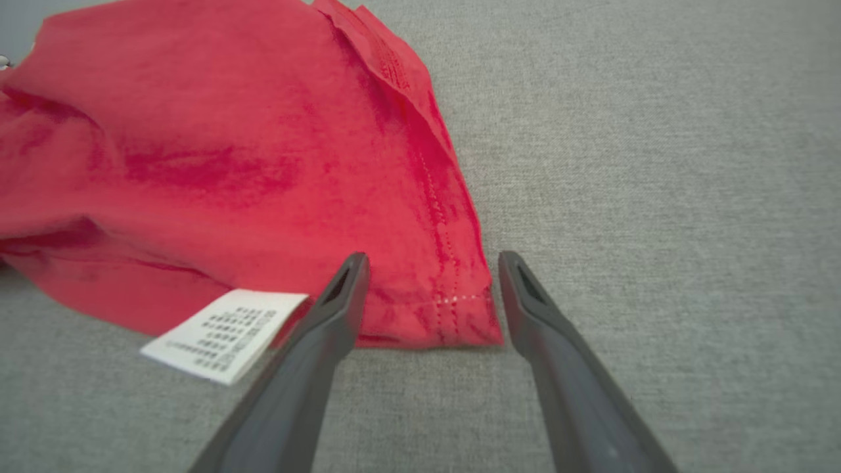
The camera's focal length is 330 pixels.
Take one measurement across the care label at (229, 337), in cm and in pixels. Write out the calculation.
Real size ≈ 3.7 cm
Edges: (181, 369), (298, 293)
Apparent size = sqrt((298 - 181)^2 + (369 - 293)^2) = 140 px
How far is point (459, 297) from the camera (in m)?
0.10
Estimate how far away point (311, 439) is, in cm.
6.5
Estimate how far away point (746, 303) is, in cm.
9.5
